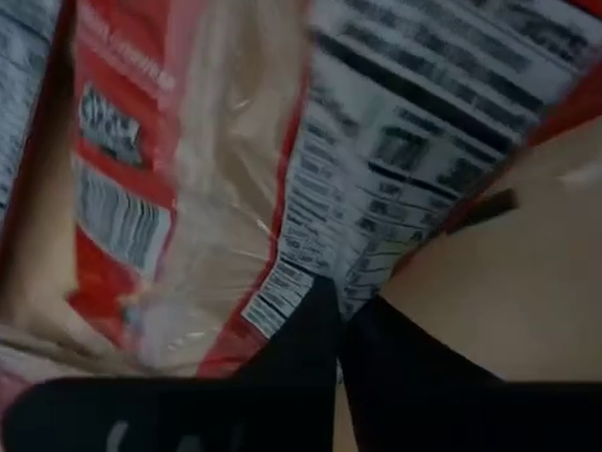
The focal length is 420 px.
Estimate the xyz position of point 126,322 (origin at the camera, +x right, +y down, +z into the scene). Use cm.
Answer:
(-6.6, 3.6, 15.6)

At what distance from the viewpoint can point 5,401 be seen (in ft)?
0.572

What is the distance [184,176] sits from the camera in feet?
0.432

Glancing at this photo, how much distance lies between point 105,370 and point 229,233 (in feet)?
0.272

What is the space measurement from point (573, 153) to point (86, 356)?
18.5 centimetres

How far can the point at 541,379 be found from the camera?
0.409 ft

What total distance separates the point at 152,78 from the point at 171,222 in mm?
45

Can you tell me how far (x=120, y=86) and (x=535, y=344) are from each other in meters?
0.149

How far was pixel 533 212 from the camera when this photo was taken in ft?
0.393

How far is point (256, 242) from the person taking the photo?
0.128 meters

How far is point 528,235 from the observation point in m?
0.121

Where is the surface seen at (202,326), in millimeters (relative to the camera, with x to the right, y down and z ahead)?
(-35, 36, 147)

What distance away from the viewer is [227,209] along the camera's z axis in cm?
12.9

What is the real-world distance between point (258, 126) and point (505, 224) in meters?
0.078

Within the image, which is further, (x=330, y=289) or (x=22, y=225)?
(x=22, y=225)

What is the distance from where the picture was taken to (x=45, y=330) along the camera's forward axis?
169 millimetres

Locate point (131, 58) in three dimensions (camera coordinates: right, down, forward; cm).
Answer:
(-5.1, -5.0, 12.5)

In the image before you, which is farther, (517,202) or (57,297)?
(57,297)

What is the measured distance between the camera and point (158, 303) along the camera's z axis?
150 mm

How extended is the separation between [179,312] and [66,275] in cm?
5.2

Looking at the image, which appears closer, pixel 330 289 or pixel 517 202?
pixel 330 289

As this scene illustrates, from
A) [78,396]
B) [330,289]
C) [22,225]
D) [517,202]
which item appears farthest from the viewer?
[22,225]

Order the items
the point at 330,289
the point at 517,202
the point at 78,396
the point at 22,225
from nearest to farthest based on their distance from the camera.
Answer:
the point at 78,396
the point at 330,289
the point at 517,202
the point at 22,225
